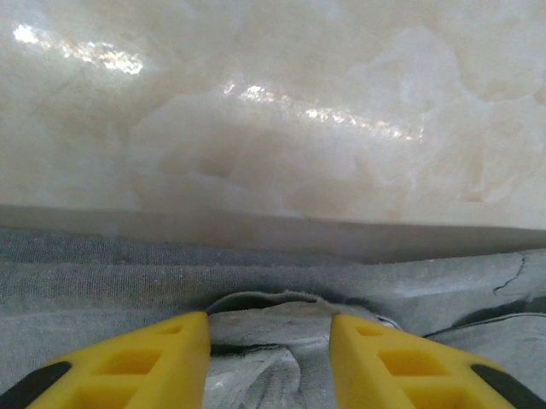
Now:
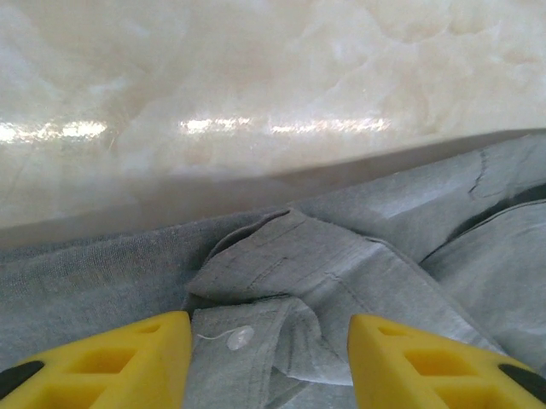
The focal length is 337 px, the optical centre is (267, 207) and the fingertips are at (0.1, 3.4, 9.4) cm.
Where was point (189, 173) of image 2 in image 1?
[202, 183]
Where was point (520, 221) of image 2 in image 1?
[531, 328]
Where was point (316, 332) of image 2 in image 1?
[294, 385]
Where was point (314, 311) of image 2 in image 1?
[299, 363]
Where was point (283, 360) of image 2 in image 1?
[253, 401]
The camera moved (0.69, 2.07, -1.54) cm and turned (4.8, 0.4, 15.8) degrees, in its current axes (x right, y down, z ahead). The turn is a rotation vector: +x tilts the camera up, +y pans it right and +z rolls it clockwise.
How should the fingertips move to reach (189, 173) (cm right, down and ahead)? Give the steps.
In image 1: (202, 183)
Lens distortion: small
Without the rotation = (202, 183) rotated by (-4.8, -0.4, -15.8) degrees = (199, 230)
Parallax in y = 230 − 173 = 57 px
Pixels from centre = 230 − 207 = 23 px
Depth = (focal length × move down − pixels from centre × move ahead) ÷ parallax = (337 × 2.07 − 23 × (-1.54)) ÷ 57 = (697.59 − (-35.42)) ÷ 57 = 733.01 ÷ 57 = 12.9 cm
Right of the camera = (x − centre x) × depth ÷ focal length = (189 − 267) × 12.9 ÷ 337 = -3.0 cm
Down from the camera = (y − centre y) × depth ÷ focal length = (173 − 207) × 12.9 ÷ 337 = -1.3 cm
From the fingertips = (right, down, depth) − fingertips = (-3.0, -1.3, 12.9) − (0.1, 3.4, 9.4) = (-3.1, -4.7, 3.5) cm
Would the fingertips close on that exact spot? no
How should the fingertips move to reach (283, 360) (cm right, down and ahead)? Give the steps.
In image 1: (253, 401)
Lens distortion: small
Without the rotation = (253, 401) rotated by (-4.8, -0.4, -15.8) degrees = (310, 437)
Parallax in y = 437 − 360 = 77 px
Pixels from centre = 437 − 207 = 230 px
Depth = (focal length × move down − pixels from centre × move ahead) ÷ parallax = (337 × 2.07 − 230 × (-1.54)) ÷ 77 = (697.59 − (-354.2)) ÷ 77 = 1051.79 ÷ 77 = 13.7 cm
Right of the camera = (x − centre x) × depth ÷ focal length = (283 − 267) × 13.7 ÷ 337 = 0.7 cm
Down from the camera = (y − centre y) × depth ÷ focal length = (360 − 207) × 13.7 ÷ 337 = 6.2 cm
From the fingertips = (right, down, depth) − fingertips = (0.7, 6.2, 13.7) − (0.1, 3.4, 9.4) = (0.6, 2.8, 4.3) cm
Would the fingertips close on that exact spot? no
